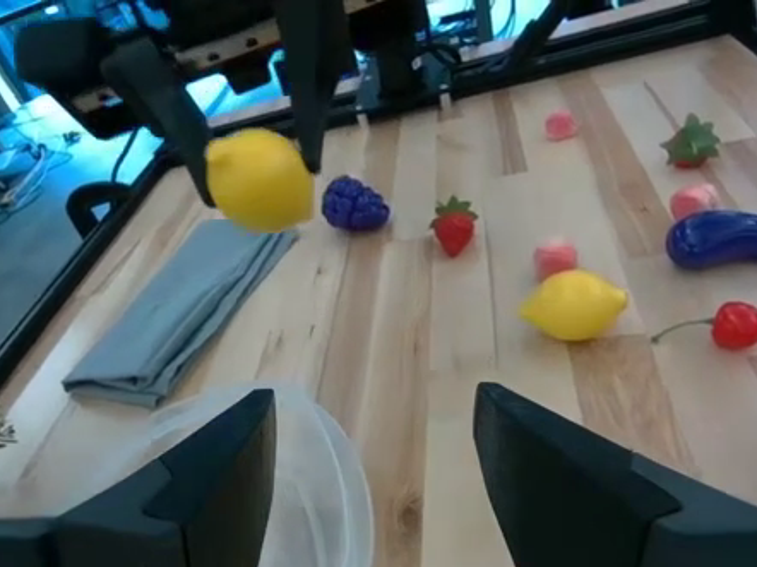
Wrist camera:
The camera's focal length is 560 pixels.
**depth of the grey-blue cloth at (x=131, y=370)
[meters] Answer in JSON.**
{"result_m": 0.433}

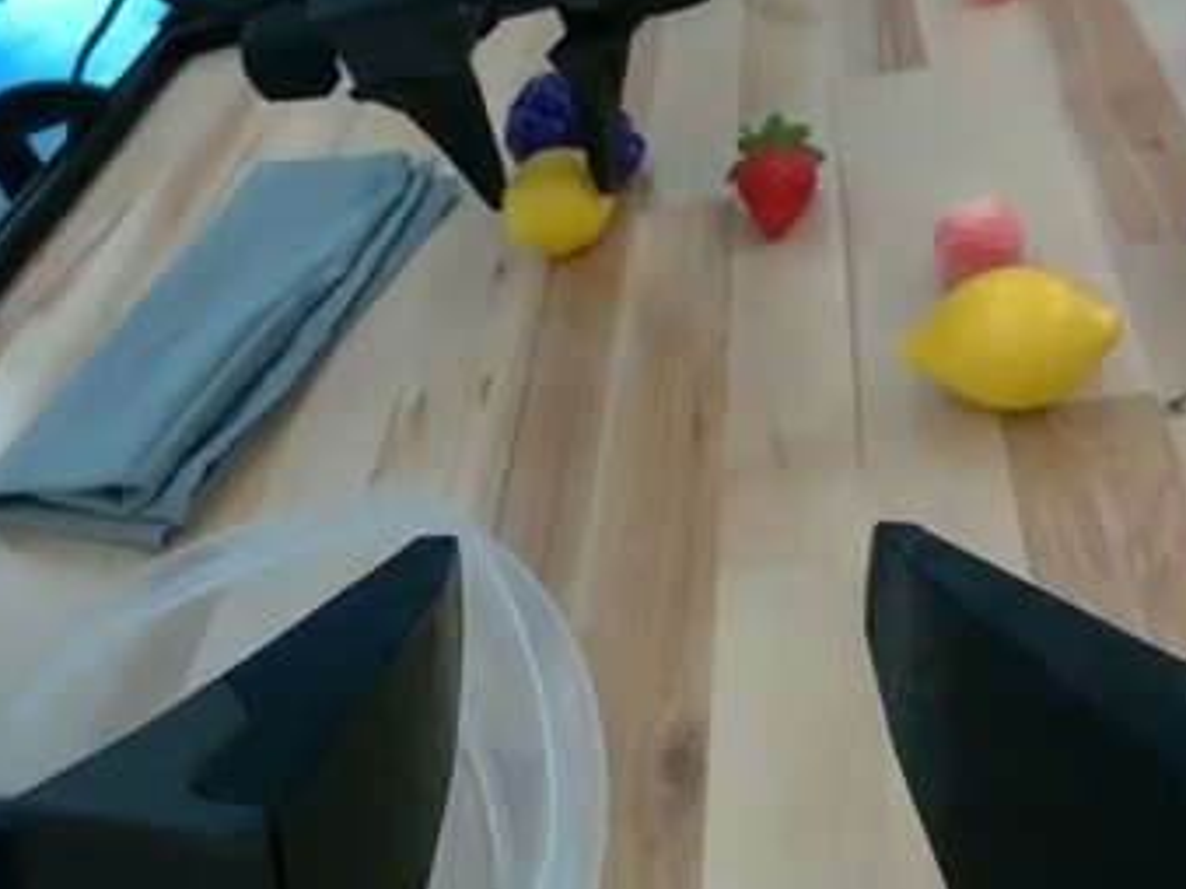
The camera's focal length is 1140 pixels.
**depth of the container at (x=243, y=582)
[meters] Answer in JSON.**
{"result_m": 0.401}

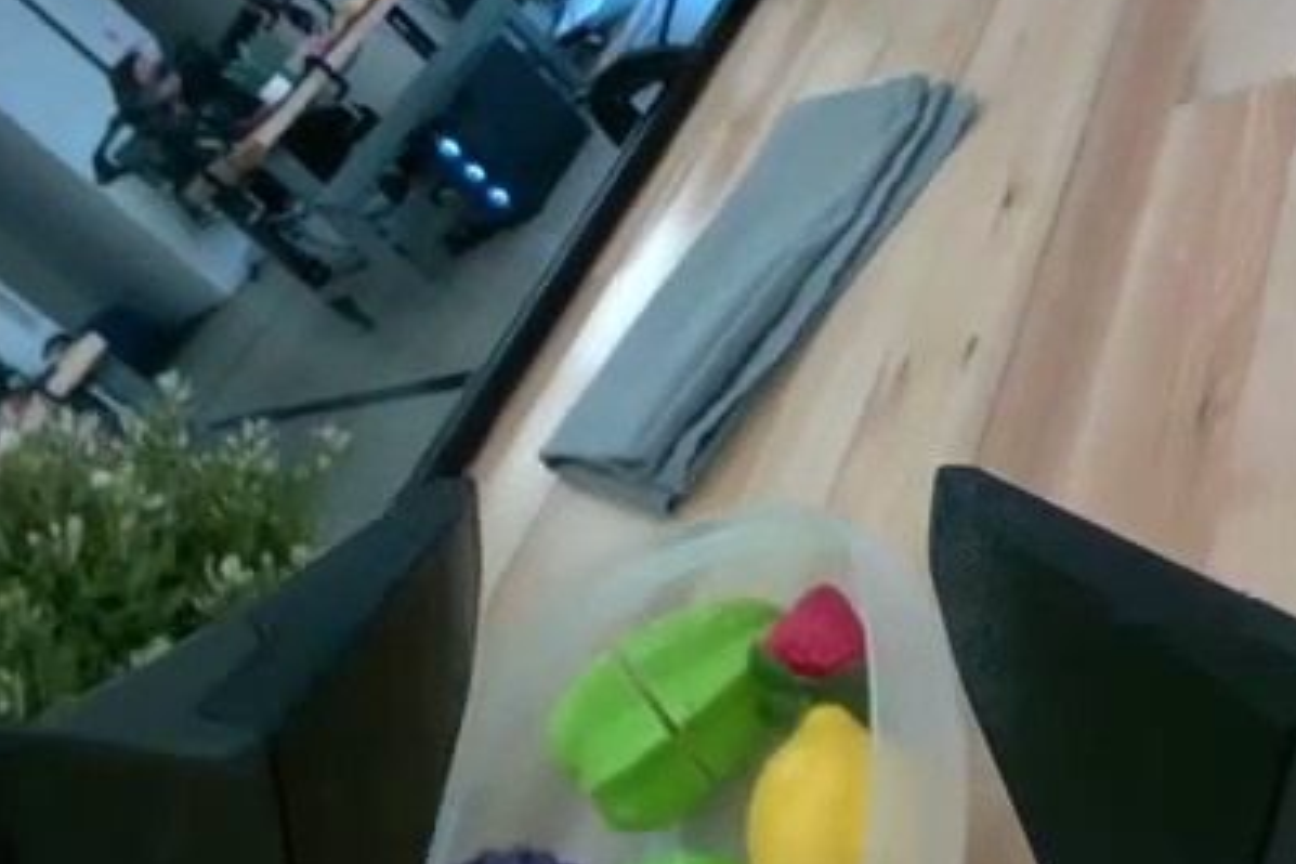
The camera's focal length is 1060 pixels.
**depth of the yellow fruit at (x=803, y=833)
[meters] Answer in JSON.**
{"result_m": 0.231}

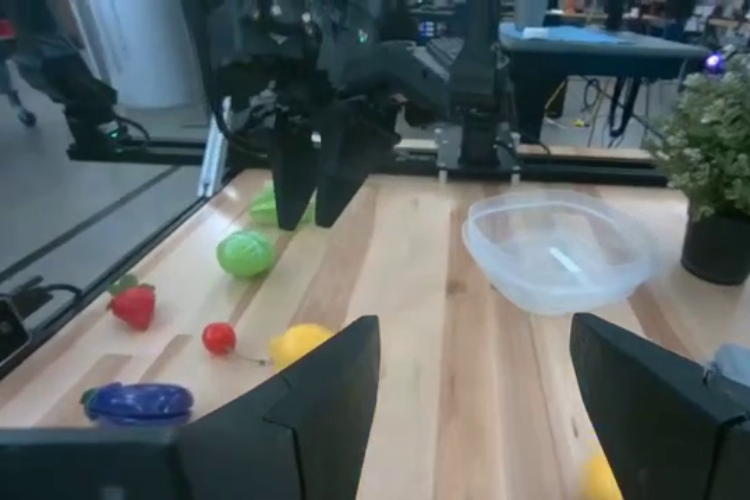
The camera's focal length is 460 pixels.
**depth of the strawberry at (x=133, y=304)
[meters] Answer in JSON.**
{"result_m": 0.370}

